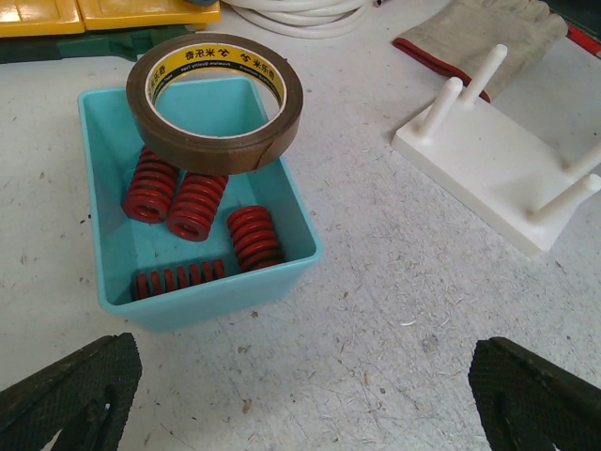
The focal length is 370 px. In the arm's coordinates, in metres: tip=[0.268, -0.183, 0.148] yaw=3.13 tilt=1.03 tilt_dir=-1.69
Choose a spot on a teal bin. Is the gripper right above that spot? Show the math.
Teal bin: at (220, 107)
Going straight down, the gripper lands at: (270, 417)
Error right in the image ≈ -0.050 m
Error up in the image ≈ 0.189 m
Image right, in the arm's axes = (cos(yaw), sin(yaw)) = (cos(3.13), sin(3.13)) = (-1.000, 0.012)
Image up, in the arm's axes = (-sin(yaw), cos(yaw)) = (-0.012, -1.000)
Move = error right * image right + error up * image up = -0.050 * (-1.000, 0.012) + 0.189 * (-0.012, -1.000) = (0.048, -0.190) m
New position = tip + move = (0.268, -0.183) + (0.048, -0.190) = (0.316, -0.373) m
Distance to move = sqrt(0.048^2 + (-0.190)^2) = 0.196 m
Lined up (within 0.02 m)? 0.196 >= 0.02, so no
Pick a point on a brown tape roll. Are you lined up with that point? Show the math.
Brown tape roll: at (213, 155)
Going straight down, the gripper lands at: (270, 417)
Error right in the image ≈ -0.042 m
Error up in the image ≈ 0.112 m
Image right, in the arm's axes = (cos(yaw), sin(yaw)) = (cos(3.13), sin(3.13)) = (-1.000, 0.012)
Image up, in the arm's axes = (-sin(yaw), cos(yaw)) = (-0.012, -1.000)
Move = error right * image right + error up * image up = -0.042 * (-1.000, 0.012) + 0.112 * (-0.012, -1.000) = (0.041, -0.113) m
New position = tip + move = (0.268, -0.183) + (0.041, -0.113) = (0.309, -0.296) m
Distance to move = sqrt(0.041^2 + (-0.113)^2) = 0.120 m
Lined up (within 0.02 m)? 0.120 >= 0.02, so no
